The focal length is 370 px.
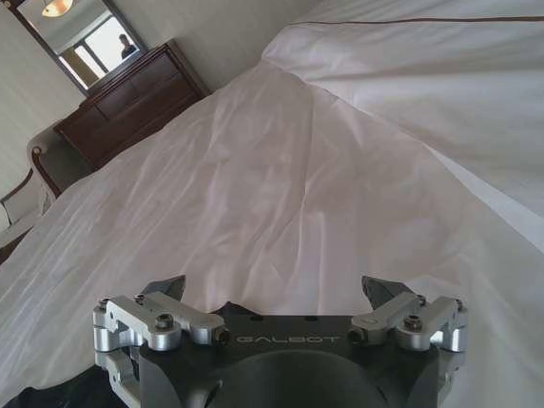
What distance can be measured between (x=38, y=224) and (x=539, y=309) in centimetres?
151.3

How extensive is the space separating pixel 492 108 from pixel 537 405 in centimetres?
24.8

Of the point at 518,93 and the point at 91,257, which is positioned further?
the point at 91,257

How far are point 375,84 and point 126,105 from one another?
2697 mm

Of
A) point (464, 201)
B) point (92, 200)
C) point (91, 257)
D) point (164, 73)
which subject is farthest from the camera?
point (164, 73)

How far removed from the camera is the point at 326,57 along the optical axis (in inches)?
30.99

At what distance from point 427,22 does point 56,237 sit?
108.2 cm

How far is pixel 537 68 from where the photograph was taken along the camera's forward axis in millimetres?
331

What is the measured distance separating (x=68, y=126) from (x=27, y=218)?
3.583 ft

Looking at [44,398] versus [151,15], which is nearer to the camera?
[44,398]

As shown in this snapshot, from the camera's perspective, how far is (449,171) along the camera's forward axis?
1.318 ft

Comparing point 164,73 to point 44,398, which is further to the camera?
point 164,73

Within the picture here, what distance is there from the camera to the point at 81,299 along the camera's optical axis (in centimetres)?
64.8

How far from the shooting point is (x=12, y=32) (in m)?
2.888

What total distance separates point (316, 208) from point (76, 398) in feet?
1.206

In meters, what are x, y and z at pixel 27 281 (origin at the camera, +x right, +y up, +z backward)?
(-0.611, -0.195, -0.905)

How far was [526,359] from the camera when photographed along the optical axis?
0.750ft

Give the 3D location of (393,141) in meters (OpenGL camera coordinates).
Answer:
(0.166, 0.086, -0.515)

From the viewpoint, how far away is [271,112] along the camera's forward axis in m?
0.849

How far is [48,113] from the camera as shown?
3.209 m

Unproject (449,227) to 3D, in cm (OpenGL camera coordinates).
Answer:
(15.9, -2.1, -34.0)

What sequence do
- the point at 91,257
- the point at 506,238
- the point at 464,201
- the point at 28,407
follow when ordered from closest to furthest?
the point at 506,238, the point at 464,201, the point at 28,407, the point at 91,257

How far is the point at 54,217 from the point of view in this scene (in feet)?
4.325
